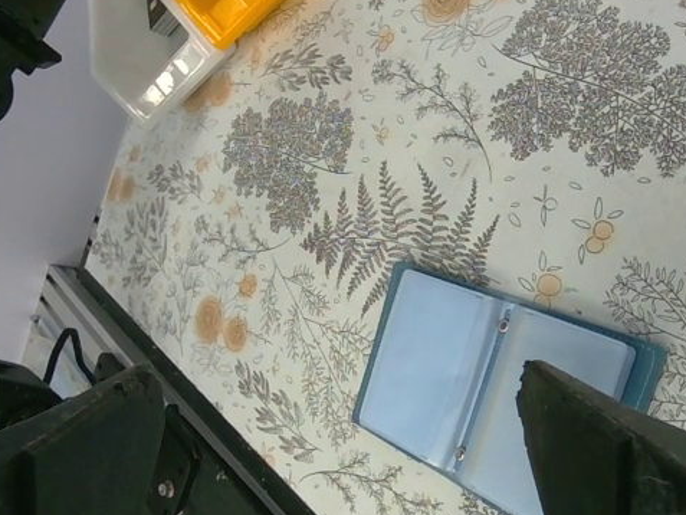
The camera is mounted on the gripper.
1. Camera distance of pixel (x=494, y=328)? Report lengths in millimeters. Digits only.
319
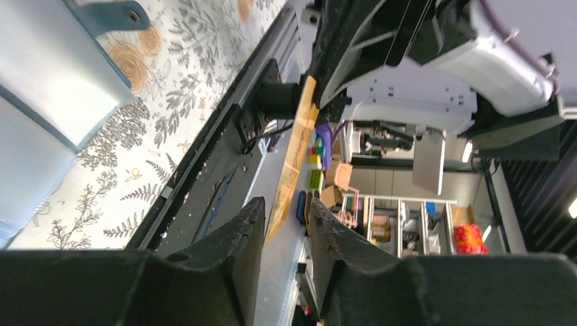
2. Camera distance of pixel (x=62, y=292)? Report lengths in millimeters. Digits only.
31
